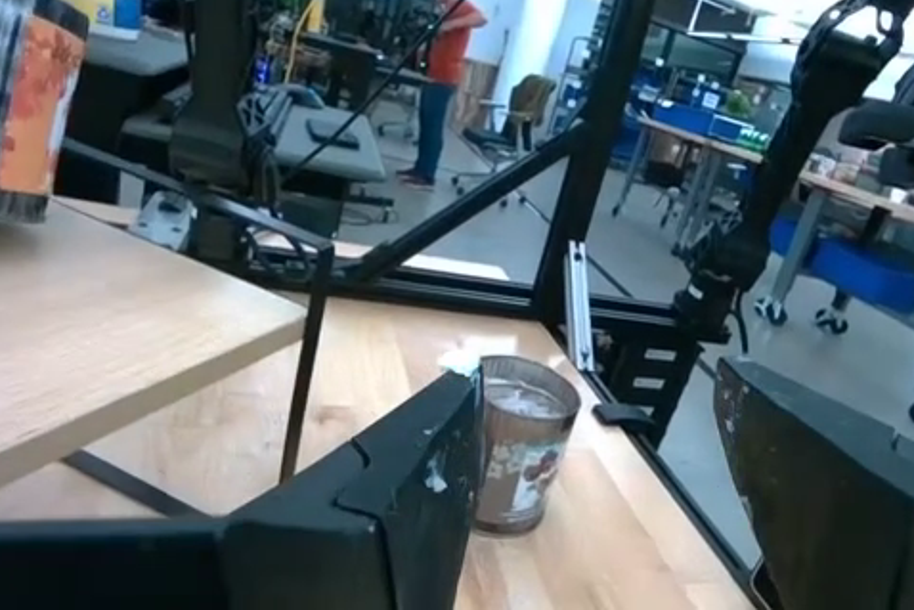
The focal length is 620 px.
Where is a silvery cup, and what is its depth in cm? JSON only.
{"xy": [524, 442], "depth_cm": 36.5}
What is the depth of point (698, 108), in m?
4.68
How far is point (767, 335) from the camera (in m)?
3.74
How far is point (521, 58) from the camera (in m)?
4.89
